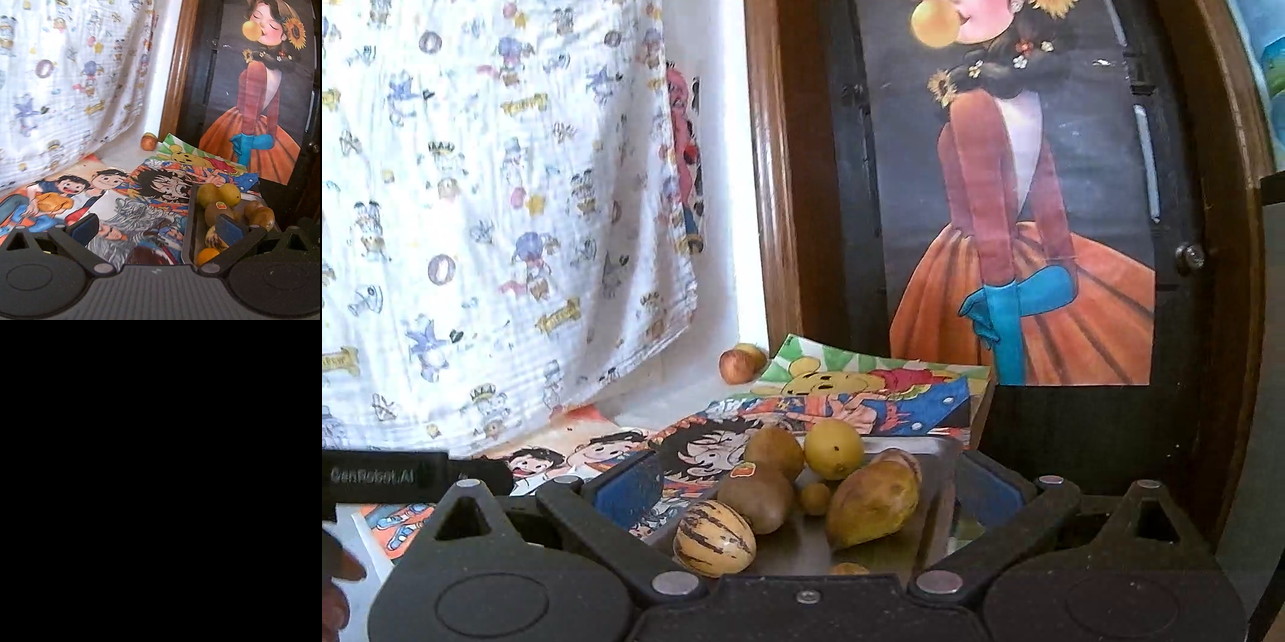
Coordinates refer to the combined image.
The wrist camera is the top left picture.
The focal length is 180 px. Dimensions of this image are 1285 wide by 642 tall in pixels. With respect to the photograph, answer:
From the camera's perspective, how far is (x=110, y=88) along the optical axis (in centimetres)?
43.4

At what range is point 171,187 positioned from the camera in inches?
17.83

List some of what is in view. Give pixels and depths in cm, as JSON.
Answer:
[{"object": "metal tray", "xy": [189, 221], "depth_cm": 30.9}, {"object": "lone reddish fruit", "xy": [148, 142], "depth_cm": 70.3}, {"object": "small orange", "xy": [207, 255], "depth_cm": 21.6}, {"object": "printed cloth", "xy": [45, 86], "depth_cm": 25.7}]

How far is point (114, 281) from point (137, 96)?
62.7 centimetres

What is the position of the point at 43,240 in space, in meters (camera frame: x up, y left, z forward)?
(-0.043, 0.063, 0.077)

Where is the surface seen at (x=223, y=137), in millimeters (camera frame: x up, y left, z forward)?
(127, -343, 949)

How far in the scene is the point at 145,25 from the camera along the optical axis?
0.506 meters

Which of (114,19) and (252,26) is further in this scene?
(252,26)

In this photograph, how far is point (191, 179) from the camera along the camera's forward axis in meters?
0.527

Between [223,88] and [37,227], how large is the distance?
3.186 ft

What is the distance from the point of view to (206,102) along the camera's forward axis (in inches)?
36.55

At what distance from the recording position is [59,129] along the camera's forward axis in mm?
318

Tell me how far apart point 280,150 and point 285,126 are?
0.460ft

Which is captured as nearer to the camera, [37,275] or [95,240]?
[37,275]

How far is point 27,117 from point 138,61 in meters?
0.422

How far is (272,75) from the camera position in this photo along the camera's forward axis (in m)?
0.777

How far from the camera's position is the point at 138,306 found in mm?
38

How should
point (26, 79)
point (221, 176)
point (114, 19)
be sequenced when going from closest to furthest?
point (26, 79)
point (114, 19)
point (221, 176)
